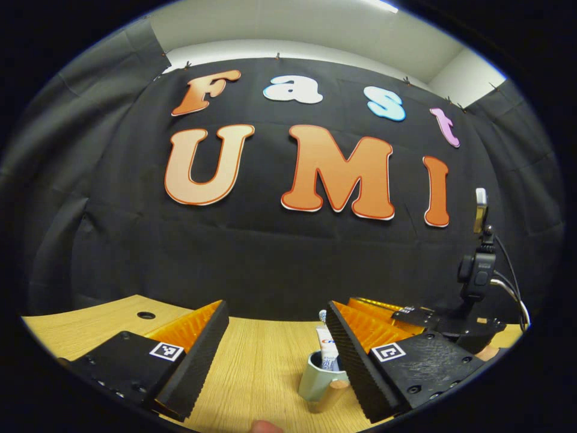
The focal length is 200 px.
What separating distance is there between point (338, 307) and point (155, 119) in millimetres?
1057

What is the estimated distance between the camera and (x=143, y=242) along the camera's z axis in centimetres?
57.0

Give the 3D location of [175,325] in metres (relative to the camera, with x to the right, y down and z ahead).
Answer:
(-0.064, 0.072, 0.080)

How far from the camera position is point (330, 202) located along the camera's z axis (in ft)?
2.006

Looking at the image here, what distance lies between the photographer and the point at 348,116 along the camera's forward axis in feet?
2.202

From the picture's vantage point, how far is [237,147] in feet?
2.049

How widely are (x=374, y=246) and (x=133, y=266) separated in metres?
0.923

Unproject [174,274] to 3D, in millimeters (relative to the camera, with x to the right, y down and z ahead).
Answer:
(-404, 235, 567)

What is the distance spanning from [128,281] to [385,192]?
109.0 cm

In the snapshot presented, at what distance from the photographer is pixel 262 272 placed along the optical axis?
586mm

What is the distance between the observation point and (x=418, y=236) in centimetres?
62.2

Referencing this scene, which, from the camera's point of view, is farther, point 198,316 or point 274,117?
point 274,117

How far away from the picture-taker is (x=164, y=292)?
1.826ft

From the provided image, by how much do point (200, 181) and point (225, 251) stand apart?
11.36 inches

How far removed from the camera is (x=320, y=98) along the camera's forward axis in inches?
27.68

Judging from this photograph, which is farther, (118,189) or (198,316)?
(118,189)
